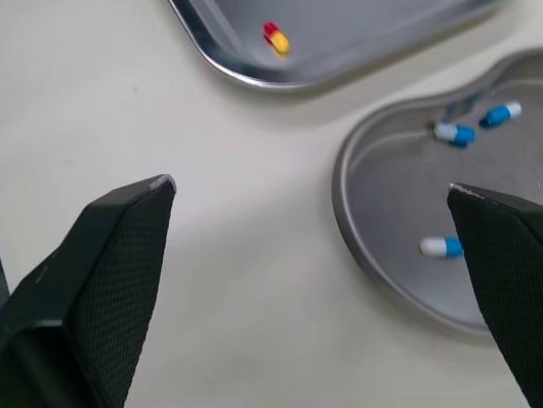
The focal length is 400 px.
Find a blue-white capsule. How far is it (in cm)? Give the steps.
Location: (456, 133)
Edges: (433, 132), (475, 137)
Apparent size = √((475 − 433)² + (137 − 132)²) = 42 px
Physical size ≈ 2.1 cm
Depth = focal length × physical size / apparent size = 400 × 2.1 / 42 = 20.0 cm
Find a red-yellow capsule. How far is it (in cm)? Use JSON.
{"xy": [274, 34], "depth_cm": 23.0}
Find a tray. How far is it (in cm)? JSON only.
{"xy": [382, 17], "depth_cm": 24.8}
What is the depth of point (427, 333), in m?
0.168
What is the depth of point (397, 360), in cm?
16.3
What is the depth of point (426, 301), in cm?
16.9
